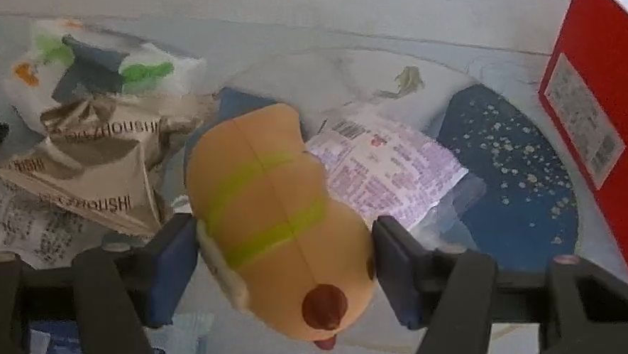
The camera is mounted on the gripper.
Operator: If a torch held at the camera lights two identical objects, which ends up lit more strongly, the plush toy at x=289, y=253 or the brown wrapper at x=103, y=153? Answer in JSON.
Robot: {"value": "the plush toy"}
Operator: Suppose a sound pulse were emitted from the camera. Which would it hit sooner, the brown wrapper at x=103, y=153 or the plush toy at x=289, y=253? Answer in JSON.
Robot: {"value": "the plush toy"}
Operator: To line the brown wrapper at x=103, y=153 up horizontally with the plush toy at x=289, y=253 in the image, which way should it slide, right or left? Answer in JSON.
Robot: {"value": "right"}
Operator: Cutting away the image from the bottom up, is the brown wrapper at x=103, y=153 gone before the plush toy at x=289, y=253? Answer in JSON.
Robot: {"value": "no"}
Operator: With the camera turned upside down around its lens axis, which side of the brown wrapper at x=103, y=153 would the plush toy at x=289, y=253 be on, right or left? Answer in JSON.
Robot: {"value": "left"}
